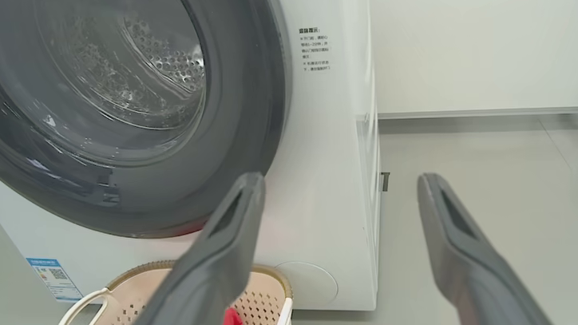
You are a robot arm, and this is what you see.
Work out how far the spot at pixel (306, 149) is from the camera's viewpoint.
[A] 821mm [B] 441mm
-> B
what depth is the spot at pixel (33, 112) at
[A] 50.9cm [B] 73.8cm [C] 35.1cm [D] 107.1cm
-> A
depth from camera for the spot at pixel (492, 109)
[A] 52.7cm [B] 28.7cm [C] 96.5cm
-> C
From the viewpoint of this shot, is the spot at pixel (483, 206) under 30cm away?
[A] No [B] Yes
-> A
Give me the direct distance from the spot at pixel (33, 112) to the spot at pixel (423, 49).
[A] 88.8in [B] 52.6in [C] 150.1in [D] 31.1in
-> D
